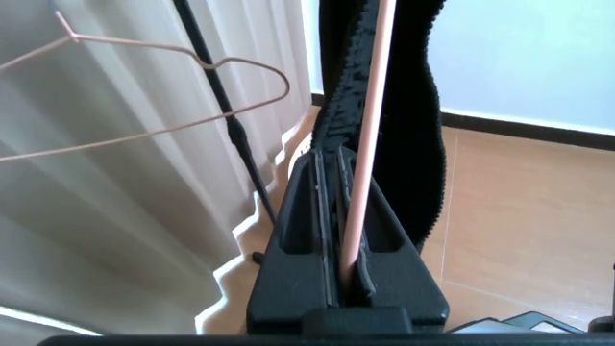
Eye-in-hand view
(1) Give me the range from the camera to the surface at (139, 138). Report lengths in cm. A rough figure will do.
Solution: approx. 68 centimetres
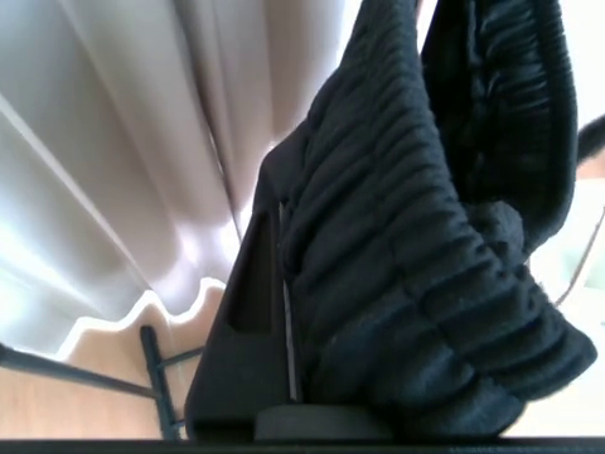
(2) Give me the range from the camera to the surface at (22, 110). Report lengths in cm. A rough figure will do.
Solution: approx. 47 centimetres
